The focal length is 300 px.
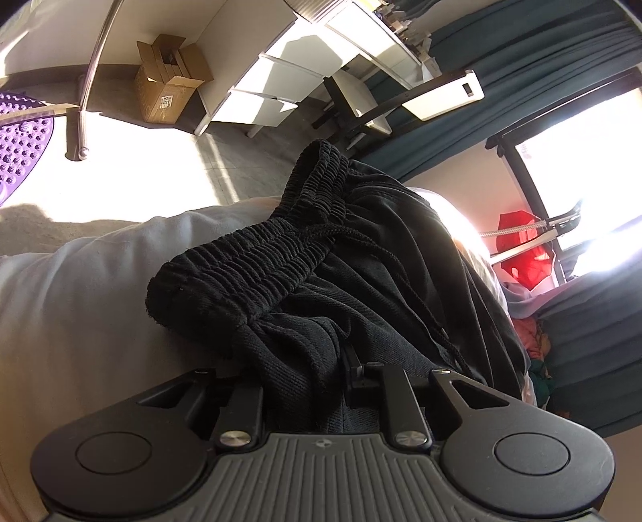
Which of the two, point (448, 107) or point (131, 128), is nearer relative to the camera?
point (131, 128)

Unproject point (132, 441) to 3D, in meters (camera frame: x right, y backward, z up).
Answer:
(-0.045, -0.051, -0.038)

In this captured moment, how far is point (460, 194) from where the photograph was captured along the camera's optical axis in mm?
1670

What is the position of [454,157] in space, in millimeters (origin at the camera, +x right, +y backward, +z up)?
(803, -1621, 756)

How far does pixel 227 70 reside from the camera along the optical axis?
32.41 inches

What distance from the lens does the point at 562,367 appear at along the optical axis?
4.872 feet

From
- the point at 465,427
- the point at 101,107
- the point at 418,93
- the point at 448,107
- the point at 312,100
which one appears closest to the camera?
the point at 465,427

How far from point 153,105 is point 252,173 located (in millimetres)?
520

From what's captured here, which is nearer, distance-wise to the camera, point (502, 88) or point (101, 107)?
point (101, 107)

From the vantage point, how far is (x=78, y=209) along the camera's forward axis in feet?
2.050

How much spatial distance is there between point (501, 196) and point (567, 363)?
1.216m

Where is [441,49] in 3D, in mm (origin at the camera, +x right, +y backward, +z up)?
(744, -1364, 1460)

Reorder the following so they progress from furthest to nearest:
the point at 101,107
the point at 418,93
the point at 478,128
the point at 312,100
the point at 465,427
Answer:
the point at 312,100 > the point at 478,128 > the point at 418,93 > the point at 101,107 > the point at 465,427

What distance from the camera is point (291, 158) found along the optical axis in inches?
55.53

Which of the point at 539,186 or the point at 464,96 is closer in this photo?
the point at 464,96

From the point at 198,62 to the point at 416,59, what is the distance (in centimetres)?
93.0

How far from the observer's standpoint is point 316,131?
1.675 metres

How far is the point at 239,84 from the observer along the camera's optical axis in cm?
83.5

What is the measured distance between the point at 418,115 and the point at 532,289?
1.057m

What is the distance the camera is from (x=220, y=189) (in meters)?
1.040

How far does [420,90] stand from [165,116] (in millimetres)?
1002

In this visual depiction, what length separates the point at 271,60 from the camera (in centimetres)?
77.6

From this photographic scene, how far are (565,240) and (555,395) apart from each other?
1086mm
